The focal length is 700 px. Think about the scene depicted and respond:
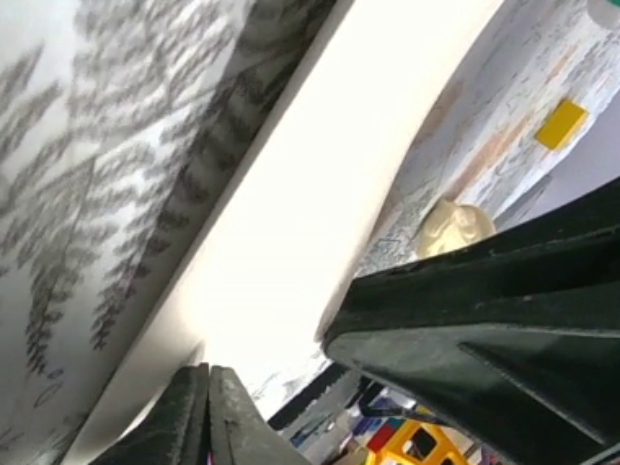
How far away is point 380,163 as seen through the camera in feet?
0.511

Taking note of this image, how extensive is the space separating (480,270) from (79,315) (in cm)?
12.7

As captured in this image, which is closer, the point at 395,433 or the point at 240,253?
the point at 240,253

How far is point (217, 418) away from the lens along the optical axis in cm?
10.7

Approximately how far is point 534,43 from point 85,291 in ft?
0.589

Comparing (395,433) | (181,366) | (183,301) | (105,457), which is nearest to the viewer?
(105,457)

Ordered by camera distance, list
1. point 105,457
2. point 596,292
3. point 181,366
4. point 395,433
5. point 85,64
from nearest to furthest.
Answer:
point 85,64, point 105,457, point 181,366, point 596,292, point 395,433

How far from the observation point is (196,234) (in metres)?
0.105

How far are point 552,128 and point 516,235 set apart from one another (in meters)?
0.215

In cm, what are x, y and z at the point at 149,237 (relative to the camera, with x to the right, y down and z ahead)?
(-2.2, 0.1, 9.2)

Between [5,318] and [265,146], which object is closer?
[5,318]

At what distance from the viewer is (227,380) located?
0.129 metres

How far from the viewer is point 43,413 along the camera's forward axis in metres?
0.099

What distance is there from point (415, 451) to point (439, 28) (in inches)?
38.27

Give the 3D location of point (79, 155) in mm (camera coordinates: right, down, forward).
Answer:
(-23, -8, 68)

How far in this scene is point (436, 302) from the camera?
0.190 meters

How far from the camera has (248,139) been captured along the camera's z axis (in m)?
0.100

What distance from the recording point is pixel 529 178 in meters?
0.542

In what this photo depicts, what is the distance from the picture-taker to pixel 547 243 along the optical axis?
19.1 centimetres

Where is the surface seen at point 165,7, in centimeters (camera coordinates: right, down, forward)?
(-1.4, -2.1, 6.6)

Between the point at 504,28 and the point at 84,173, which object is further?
the point at 504,28

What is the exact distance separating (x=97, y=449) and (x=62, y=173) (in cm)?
7.8
